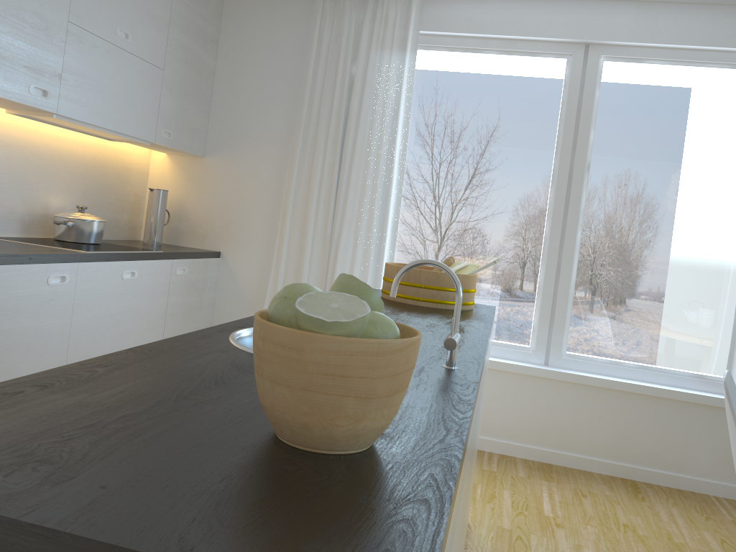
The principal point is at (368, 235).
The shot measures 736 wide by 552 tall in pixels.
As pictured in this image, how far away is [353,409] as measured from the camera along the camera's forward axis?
70 centimetres

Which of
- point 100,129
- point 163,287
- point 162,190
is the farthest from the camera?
point 162,190

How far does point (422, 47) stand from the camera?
3976mm

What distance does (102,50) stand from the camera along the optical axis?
10.1 feet

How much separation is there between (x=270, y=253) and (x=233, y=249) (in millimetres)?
260

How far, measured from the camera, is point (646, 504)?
3246 mm

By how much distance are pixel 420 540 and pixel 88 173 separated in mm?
3607

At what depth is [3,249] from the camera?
254 centimetres

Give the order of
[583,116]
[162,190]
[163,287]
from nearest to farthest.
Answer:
[163,287]
[583,116]
[162,190]

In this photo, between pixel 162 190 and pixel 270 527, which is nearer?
pixel 270 527

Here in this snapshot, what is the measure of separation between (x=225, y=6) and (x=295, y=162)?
1176 millimetres

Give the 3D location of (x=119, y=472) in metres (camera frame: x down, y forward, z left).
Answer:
(0.23, 0.60, 0.24)

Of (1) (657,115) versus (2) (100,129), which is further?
(1) (657,115)

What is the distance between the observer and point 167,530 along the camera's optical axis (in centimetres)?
51

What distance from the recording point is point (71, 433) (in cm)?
69

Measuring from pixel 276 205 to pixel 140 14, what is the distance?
1.37 meters

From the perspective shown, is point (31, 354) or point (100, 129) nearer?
point (31, 354)

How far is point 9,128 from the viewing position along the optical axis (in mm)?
3081

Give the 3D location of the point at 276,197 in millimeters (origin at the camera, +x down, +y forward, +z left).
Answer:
(-248, 4087, 589)

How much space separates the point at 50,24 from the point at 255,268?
188 cm

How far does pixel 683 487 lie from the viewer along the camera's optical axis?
139 inches

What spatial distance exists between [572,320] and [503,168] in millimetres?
993

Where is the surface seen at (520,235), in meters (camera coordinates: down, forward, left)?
(0.00, 3.84, -0.92)
